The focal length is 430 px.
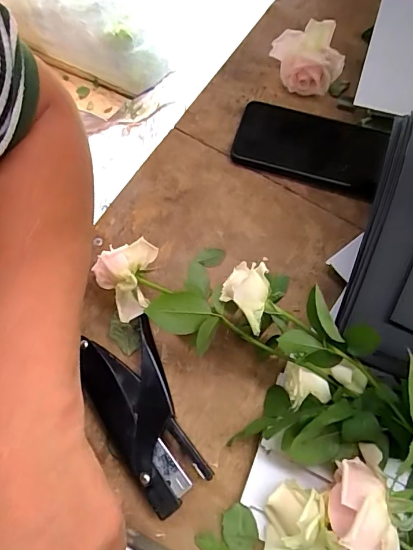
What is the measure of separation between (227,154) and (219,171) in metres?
0.021

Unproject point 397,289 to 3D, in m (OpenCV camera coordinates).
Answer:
(0.135, 0.010, 0.301)

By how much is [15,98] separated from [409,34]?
40.0 cm

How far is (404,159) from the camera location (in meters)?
0.323

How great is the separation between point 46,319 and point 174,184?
0.223 meters

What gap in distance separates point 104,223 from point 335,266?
0.215 m

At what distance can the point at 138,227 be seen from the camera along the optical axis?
15.70 inches

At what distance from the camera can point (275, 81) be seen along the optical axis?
1.501 ft

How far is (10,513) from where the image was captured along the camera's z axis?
0.194 metres

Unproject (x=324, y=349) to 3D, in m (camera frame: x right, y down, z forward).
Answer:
(0.081, 0.051, 0.294)

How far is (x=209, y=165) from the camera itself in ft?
1.383

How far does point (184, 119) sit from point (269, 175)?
0.109 meters

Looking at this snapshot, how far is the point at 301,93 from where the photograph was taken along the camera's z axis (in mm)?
447

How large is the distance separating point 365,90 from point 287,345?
1.303 ft

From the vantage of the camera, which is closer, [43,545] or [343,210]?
[43,545]

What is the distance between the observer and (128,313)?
0.337 metres

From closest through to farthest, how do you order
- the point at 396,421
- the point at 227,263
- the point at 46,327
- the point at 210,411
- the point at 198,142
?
the point at 46,327
the point at 396,421
the point at 210,411
the point at 227,263
the point at 198,142

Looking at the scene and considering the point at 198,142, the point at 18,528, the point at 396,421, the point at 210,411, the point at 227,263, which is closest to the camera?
the point at 18,528

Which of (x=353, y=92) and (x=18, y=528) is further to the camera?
(x=353, y=92)

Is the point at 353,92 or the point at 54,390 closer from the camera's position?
the point at 54,390

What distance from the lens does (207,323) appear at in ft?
1.020

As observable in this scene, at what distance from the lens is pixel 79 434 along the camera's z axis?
8.90 inches

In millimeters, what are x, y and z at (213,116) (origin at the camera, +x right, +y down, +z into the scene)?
(8, -165, 445)
